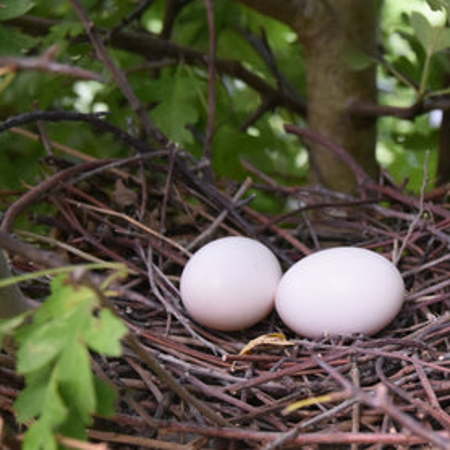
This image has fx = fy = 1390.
The 3D distance between the tree trunk located at 342,68 and the branch located at 110,36 comes to 3.5 inches.
The white egg located at 340,293 is approximately 1.1 inches in width.
Judging by eye, the tree trunk located at 342,68 is 20.9 inches from the camera.
The span of the white egg located at 340,293 along its longest direction is 1.6 inches.
A string stretched from the green leaf located at 62,374 to the white egg located at 340,293 would measure 5.2 inches.
